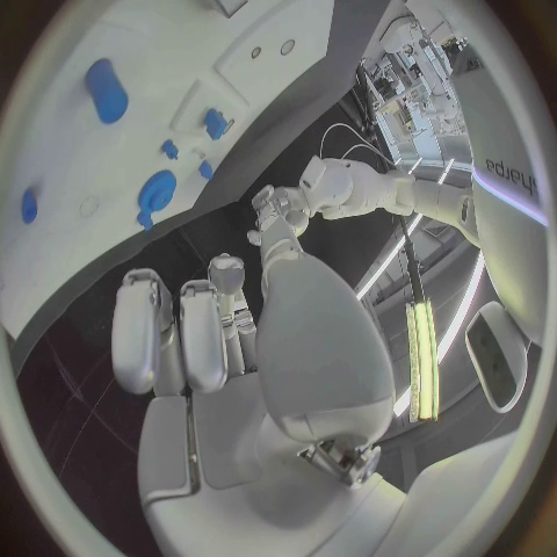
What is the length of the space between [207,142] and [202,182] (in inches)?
4.49

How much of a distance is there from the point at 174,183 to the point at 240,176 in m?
0.342

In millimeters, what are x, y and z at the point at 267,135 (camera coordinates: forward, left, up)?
(344, 15, 297)

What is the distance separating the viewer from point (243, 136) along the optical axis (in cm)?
26.3

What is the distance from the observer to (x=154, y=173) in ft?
0.497

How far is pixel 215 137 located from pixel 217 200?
0.375 m

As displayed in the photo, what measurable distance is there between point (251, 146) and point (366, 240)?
4.006ft

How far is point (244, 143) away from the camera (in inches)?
11.63

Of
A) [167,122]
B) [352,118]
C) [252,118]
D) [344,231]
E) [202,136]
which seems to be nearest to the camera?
[167,122]

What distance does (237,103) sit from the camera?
15.9 cm

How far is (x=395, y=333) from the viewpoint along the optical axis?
2.203 m

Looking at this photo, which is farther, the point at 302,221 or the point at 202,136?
the point at 302,221

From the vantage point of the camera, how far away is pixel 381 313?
2.635 metres

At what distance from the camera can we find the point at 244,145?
30.6 centimetres

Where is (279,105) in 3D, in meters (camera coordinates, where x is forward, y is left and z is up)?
(0.243, -0.011, 0.280)

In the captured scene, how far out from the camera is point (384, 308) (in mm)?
2634

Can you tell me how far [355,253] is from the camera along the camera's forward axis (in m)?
1.218

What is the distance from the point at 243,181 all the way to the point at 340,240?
2.878ft

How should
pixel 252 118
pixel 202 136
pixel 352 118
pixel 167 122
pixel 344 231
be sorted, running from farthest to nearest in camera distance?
pixel 344 231, pixel 352 118, pixel 252 118, pixel 202 136, pixel 167 122

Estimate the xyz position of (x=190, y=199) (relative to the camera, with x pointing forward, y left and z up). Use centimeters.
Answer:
(31.0, 18.7, 14.3)

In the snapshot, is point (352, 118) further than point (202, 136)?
Yes

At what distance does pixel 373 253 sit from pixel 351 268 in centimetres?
27.6
